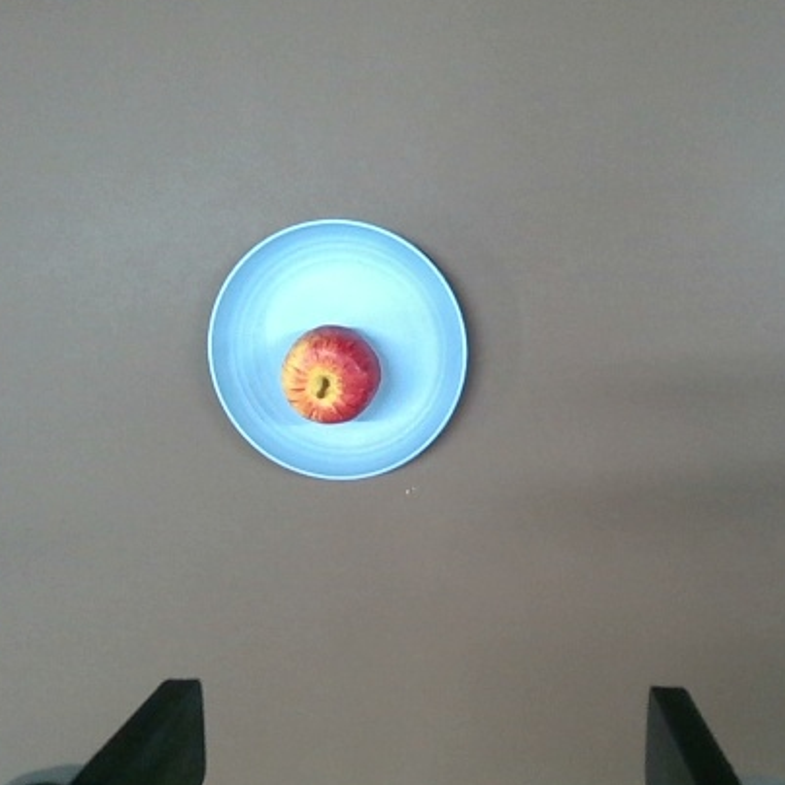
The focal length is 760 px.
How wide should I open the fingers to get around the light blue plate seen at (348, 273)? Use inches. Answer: Approximately 7.9 in
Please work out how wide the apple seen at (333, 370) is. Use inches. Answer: Approximately 2.7 in
